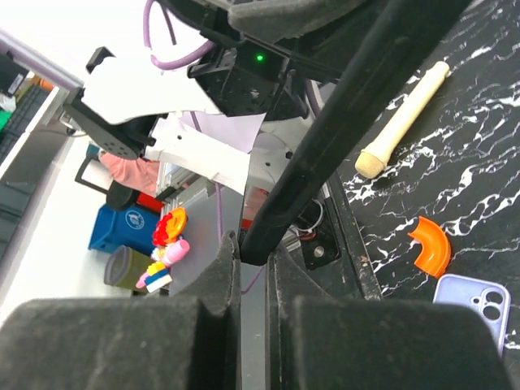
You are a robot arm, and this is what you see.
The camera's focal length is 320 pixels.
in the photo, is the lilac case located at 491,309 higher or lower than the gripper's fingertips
lower
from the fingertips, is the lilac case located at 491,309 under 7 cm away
no
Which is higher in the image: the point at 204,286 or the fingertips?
the fingertips
